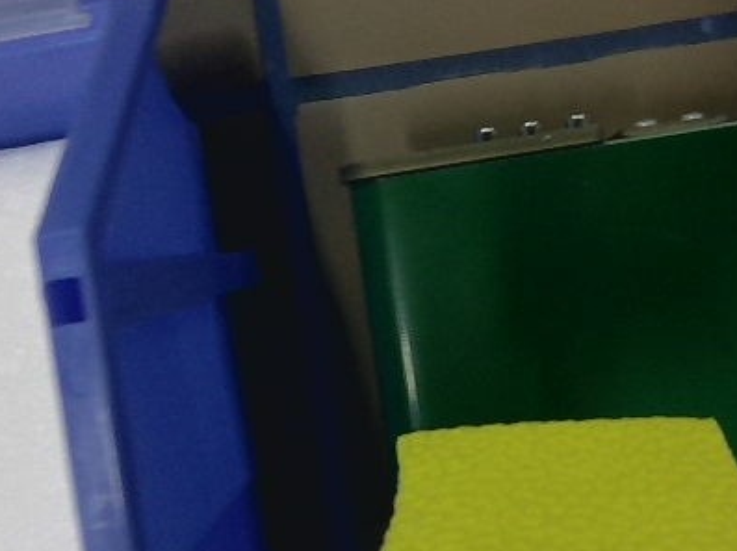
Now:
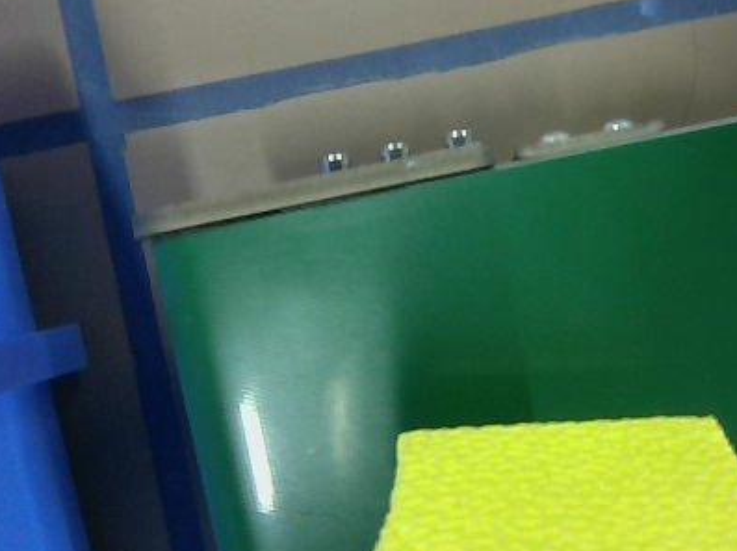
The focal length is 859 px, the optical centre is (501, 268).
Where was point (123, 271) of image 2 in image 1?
[290, 211]
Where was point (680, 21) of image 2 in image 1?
[731, 38]
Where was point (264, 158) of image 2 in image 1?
[404, 131]
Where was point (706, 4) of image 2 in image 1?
out of view
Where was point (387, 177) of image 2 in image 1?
[526, 146]
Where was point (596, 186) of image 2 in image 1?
[675, 162]
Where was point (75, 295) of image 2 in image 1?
[252, 228]
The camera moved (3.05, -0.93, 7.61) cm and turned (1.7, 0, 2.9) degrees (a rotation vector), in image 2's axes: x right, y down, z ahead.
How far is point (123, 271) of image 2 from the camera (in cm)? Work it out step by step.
Same point in image 1: (290, 211)
Lens distortion: small
With the camera's turn undone = (290, 211) rotated by (-1.7, 0, -2.9) degrees = (288, 247)
Parallax in x = 288 - 123 = 165 px
Pixels from centre = 288 - 501 = -213 px
Depth = (focal length * move right - pixels from centre * move ahead) / parallax = (859 * 3.05 - (-213) * 7.61) / 165 = (2619.95 - (-1620.93)) / 165 = 4240.88 / 165 = 25.7 cm
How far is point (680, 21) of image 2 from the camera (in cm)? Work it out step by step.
Same point in image 1: (731, 38)
Lens distortion: small
With the camera's turn undone = (731, 38) rotated by (-1.7, 0, -2.9) degrees = (718, 54)
Parallax in x = 718 - 680 = 38 px
Pixels from centre = 718 - 501 = 217 px
Depth = (focal length * move right - pixels from centre * move ahead) / parallax = (859 * 3.05 - 217 * 7.61) / 38 = (2619.95 - 1651.37) / 38 = 968.58 / 38 = 25.5 cm
